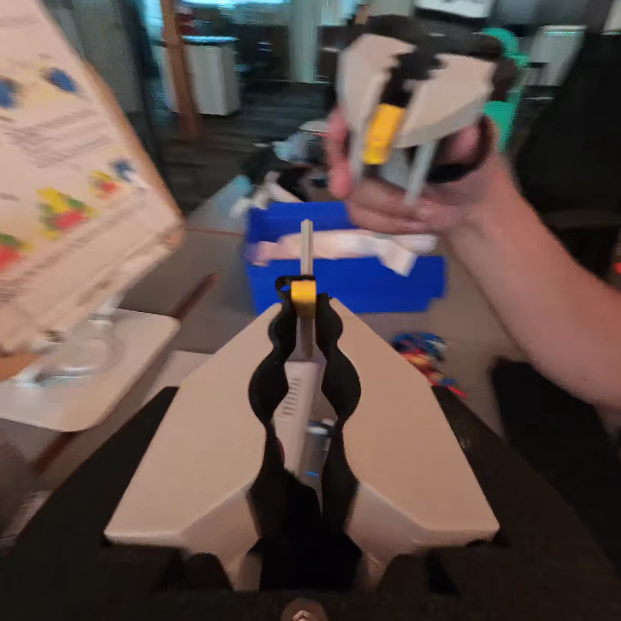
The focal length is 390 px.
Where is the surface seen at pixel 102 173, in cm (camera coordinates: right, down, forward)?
(-23.5, -14.9, 46.4)

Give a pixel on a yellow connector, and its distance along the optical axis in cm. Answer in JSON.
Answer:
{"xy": [303, 292], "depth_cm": 13.1}

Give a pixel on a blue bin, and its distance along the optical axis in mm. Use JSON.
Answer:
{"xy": [348, 279], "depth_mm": 570}

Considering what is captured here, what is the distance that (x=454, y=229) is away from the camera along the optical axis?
1.052 ft

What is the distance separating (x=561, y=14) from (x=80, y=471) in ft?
21.640

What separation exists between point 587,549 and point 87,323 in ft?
2.121

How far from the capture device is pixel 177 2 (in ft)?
12.837

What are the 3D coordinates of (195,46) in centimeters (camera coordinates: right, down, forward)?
(-132.5, -299.1, 491.6)

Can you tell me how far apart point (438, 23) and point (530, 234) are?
165mm

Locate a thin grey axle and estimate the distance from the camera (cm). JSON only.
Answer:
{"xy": [306, 250], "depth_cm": 15.8}

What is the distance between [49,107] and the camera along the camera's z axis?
42.7cm

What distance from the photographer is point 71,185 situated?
16.80 inches

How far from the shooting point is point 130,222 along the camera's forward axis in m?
0.481

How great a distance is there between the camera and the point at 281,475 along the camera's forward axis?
0.371 m

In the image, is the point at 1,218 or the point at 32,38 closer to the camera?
the point at 1,218

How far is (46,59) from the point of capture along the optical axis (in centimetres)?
43.7

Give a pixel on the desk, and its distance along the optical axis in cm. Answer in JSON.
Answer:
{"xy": [465, 320], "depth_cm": 60.4}

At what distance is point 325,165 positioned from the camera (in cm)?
125.9

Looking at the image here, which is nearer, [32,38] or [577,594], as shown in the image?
[577,594]

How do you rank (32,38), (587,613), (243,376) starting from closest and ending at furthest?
(587,613) < (243,376) < (32,38)

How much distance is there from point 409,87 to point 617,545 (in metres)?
0.377
